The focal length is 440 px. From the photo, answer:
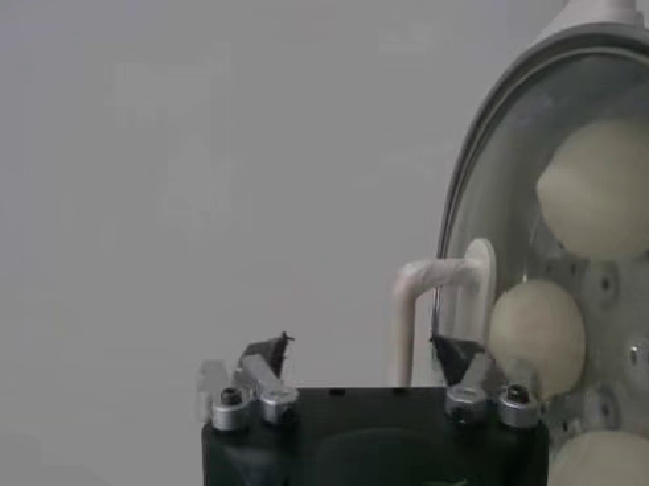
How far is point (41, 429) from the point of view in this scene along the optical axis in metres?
0.490

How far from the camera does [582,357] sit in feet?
0.815

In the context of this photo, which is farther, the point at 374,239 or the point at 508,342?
the point at 374,239

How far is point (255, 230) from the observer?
532mm

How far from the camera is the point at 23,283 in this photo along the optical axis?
50.2 centimetres

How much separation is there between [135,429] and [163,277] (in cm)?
17.4

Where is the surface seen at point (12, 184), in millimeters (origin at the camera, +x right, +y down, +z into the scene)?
(-360, -68, 511)

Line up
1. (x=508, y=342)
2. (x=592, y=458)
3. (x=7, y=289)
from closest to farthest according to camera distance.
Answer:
(x=592, y=458) < (x=508, y=342) < (x=7, y=289)

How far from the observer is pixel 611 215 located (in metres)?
0.205

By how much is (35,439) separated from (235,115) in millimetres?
438

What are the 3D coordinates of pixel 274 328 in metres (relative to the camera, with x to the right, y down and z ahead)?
(-0.059, 0.101, 0.519)

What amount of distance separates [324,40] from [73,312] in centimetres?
45.4

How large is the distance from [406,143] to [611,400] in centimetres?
39.6

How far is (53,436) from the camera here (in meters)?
0.490

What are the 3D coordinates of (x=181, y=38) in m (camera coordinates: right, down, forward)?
(-0.178, -0.255, 0.552)

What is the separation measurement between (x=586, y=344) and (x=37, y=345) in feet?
1.781

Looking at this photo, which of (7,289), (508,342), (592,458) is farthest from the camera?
(7,289)

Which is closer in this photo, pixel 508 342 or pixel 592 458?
pixel 592 458

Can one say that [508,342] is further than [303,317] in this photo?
No

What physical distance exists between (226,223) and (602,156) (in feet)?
1.333

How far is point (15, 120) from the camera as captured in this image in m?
0.520

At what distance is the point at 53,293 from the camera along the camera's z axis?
1.652 ft

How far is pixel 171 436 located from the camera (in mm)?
495
